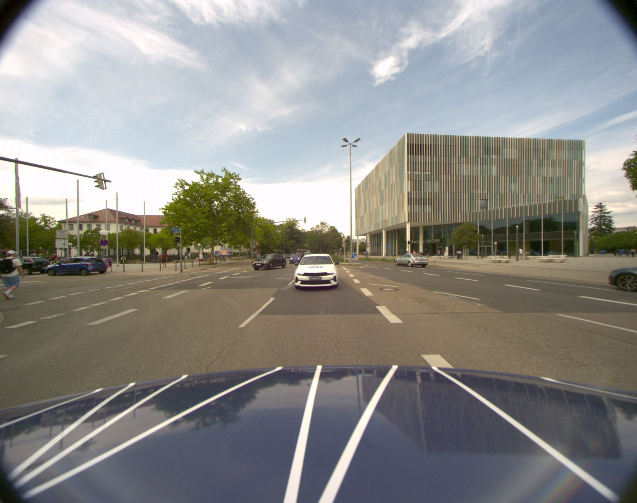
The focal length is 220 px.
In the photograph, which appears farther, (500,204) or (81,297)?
(500,204)

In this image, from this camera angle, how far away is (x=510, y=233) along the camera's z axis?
45.4 m

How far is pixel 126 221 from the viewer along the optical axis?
75.5 metres

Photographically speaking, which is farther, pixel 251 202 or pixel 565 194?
pixel 565 194

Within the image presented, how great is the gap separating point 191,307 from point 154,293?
12.9 ft

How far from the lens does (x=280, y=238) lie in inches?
2753

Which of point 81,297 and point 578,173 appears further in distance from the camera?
point 578,173

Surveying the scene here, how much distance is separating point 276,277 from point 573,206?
176 ft

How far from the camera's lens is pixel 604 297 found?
7828 millimetres

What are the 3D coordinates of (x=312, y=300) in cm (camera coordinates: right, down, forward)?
(-20, 173, 788)

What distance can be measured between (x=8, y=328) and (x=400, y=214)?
55.7m

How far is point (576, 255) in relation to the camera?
3855 centimetres

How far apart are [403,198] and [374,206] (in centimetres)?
1886

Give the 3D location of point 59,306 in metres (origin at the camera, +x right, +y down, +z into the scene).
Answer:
(-9.09, 1.92, 7.88)

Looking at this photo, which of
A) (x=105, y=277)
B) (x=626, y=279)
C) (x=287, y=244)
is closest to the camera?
(x=626, y=279)

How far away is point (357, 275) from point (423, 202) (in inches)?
1670

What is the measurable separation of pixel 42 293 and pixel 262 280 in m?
9.85

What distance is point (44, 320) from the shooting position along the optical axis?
20.6 ft

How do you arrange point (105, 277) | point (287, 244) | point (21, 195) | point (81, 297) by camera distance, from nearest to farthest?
1. point (81, 297)
2. point (105, 277)
3. point (21, 195)
4. point (287, 244)

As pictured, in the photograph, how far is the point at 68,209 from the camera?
1372 inches

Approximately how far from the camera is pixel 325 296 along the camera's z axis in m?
8.41

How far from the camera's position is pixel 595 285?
11.1 m

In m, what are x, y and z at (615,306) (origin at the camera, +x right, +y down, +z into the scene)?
(8.75, 1.62, 6.52)
